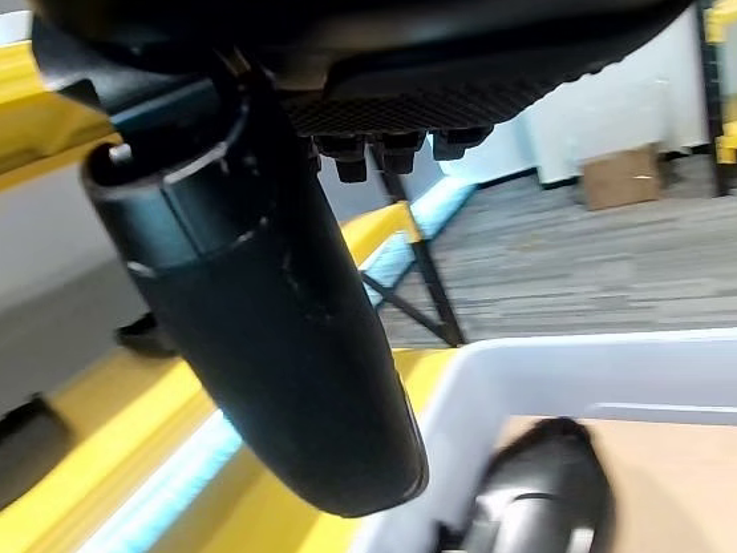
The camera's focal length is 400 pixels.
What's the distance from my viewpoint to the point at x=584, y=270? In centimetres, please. Around 142.8 centimetres.
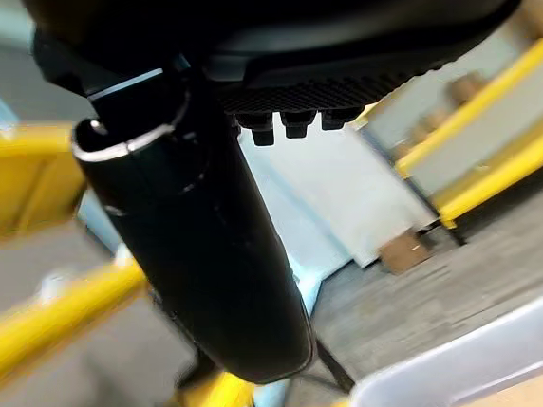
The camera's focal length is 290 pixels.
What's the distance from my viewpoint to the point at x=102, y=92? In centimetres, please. Around 4.9 centimetres.
